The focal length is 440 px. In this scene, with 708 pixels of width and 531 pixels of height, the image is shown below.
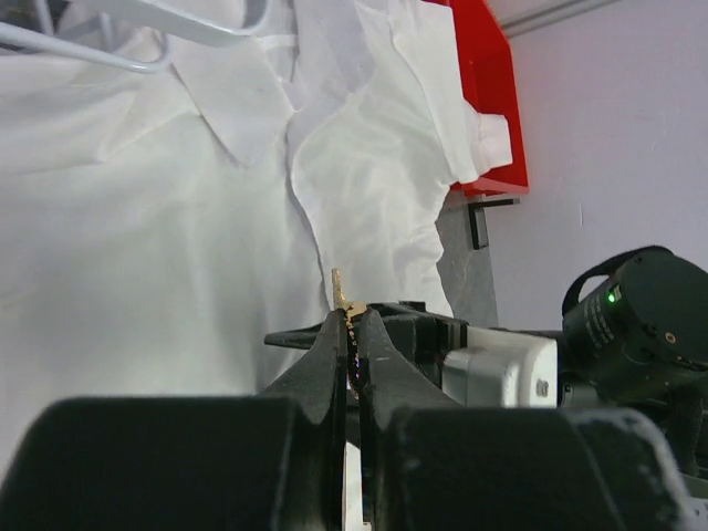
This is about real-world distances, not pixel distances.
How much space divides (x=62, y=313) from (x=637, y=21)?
90.9 centimetres

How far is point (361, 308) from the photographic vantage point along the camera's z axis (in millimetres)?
141

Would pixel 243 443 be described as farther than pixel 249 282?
No

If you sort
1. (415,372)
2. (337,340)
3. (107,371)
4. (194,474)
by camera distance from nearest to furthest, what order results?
(194,474), (415,372), (337,340), (107,371)

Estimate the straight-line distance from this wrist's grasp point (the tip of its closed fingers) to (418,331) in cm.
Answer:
5.7

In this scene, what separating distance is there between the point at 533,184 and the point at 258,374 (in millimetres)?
727

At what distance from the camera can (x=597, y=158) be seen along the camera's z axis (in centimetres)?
77.7

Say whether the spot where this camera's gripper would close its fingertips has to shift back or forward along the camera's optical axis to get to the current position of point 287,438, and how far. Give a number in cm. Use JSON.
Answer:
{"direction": "back", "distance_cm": 11.6}

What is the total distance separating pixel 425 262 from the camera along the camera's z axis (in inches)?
20.48

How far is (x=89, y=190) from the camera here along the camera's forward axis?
19.1cm

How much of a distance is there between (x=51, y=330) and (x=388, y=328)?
140 millimetres

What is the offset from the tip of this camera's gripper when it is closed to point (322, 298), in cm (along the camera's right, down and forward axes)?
(-2.8, 0.5, 18.8)

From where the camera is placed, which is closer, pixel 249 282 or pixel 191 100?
pixel 191 100

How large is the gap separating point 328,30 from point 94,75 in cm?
19.4

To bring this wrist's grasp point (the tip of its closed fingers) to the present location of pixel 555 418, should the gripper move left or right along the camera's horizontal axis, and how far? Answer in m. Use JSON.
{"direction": "right", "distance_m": 0.017}

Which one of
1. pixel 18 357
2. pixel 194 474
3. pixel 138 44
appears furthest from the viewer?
pixel 138 44

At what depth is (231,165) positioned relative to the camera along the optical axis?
0.877 ft

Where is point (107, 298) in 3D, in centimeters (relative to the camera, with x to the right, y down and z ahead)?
(-11.4, 1.4, 19.4)

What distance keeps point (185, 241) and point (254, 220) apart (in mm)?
58

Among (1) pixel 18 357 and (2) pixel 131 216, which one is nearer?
(1) pixel 18 357

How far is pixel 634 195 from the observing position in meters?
0.757

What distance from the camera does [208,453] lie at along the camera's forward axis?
0.031m

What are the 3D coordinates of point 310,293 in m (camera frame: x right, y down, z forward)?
(-0.037, 0.020, 0.324)

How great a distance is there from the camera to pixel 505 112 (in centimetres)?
82.9

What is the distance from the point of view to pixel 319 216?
0.340 meters

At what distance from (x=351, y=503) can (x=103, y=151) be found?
0.182 m

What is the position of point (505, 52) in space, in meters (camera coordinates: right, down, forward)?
(0.275, -0.407, 0.816)
